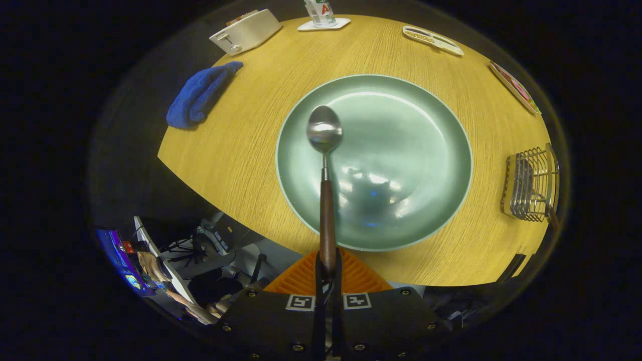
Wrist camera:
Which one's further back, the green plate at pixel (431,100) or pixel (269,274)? Pixel (269,274).
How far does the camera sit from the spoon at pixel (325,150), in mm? Around 167 millimetres.
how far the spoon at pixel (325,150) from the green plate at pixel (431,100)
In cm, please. Around 14.3 centimetres.
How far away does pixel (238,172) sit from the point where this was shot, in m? Around 0.209 metres.
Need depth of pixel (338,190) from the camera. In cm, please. Around 17.2 centimetres.
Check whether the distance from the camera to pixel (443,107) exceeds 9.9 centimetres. Yes.
